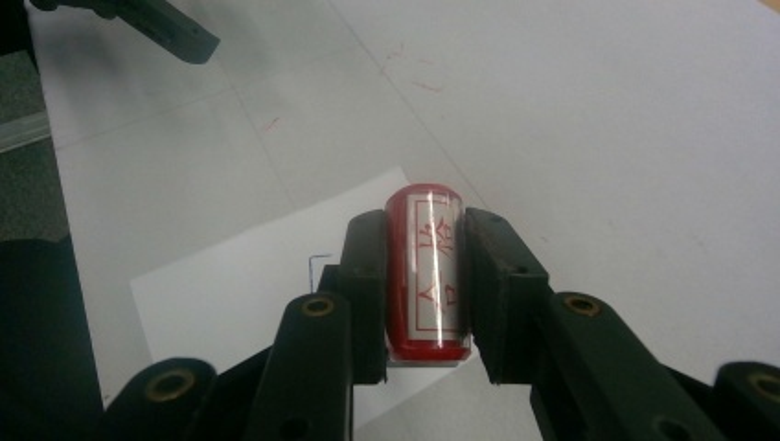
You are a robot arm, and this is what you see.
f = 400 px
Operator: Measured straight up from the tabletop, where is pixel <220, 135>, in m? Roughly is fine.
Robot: 0.00 metres
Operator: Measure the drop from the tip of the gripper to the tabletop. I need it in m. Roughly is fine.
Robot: 0.08 metres
